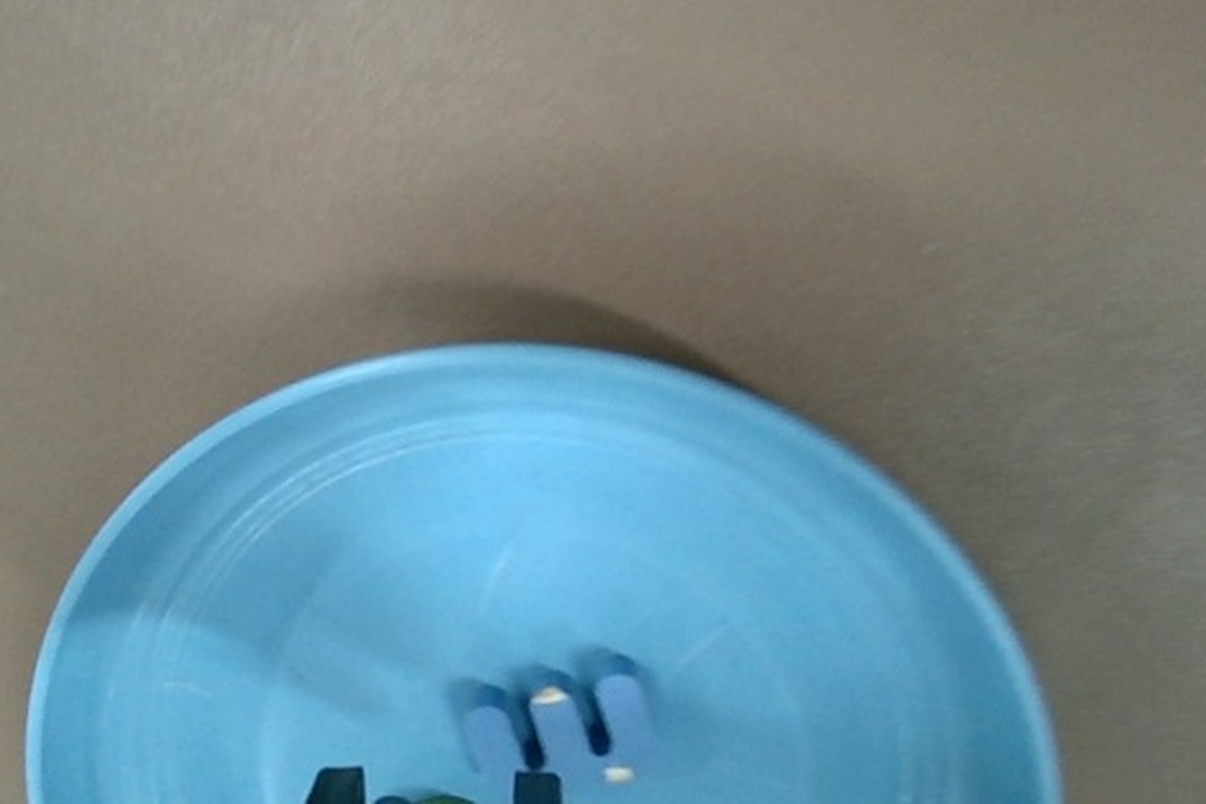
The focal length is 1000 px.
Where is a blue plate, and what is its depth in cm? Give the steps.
Location: (413, 526)
Opposite edges: (59, 602), (1046, 728)
Apparent size = √((1046 − 59)² + (728 − 602)²) = 995 px
Real size ≈ 18.1 cm
Distance from the camera = focal length × real size / apparent size = 1000 × 18.1 / 995 = 18.2 cm
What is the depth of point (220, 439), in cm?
17.5
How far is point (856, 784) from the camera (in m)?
0.202
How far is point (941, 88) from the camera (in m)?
0.170
